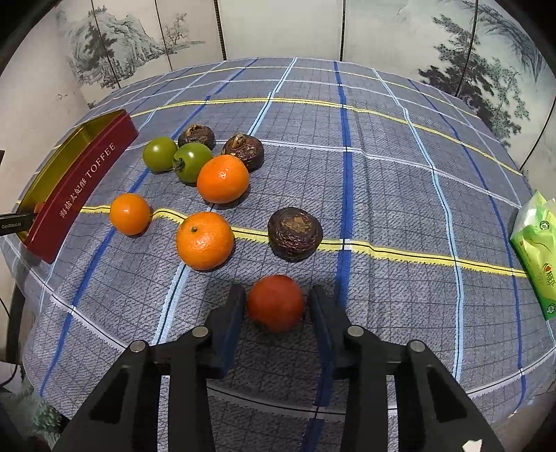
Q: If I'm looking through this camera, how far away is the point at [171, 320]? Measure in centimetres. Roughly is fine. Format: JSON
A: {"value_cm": 12}
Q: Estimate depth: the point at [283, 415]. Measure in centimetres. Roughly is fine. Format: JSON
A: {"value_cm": 9}
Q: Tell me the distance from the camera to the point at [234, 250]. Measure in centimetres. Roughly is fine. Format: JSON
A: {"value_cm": 15}
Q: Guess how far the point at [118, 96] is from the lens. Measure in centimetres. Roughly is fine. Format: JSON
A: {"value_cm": 45}
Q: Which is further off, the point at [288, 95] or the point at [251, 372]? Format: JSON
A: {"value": "point at [288, 95]"}
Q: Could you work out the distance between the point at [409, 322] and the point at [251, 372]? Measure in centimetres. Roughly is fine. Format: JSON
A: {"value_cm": 10}
